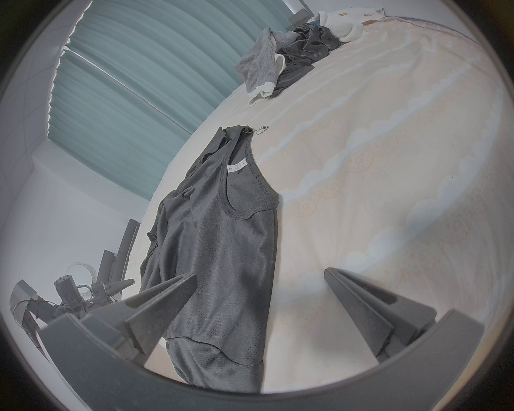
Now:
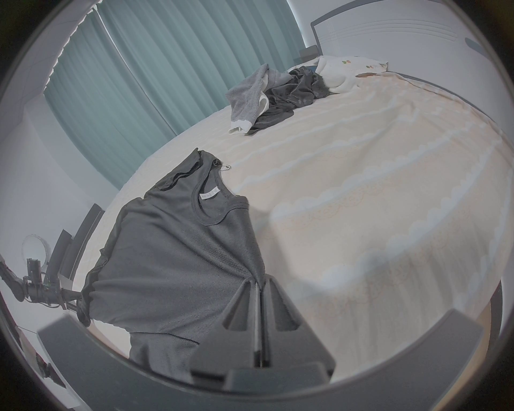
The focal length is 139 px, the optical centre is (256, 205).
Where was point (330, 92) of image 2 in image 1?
[341, 42]
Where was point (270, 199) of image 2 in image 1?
[336, 134]
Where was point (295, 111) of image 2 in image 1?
[313, 64]
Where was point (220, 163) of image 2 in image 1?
[251, 129]
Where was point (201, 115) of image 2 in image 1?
[210, 108]
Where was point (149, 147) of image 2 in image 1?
[169, 154]
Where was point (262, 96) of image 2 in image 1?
[276, 55]
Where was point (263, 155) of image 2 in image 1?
[302, 104]
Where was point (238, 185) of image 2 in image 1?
[286, 136]
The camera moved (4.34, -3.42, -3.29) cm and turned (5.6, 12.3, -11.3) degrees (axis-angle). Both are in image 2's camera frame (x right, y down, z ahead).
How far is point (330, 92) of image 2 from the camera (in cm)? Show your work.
In image 1: (341, 42)
Lens distortion: too large to triangulate
Depth ≈ 33.6 cm
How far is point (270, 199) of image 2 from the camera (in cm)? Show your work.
In image 1: (336, 134)
Lens distortion: too large to triangulate
Depth ≈ 16.4 cm
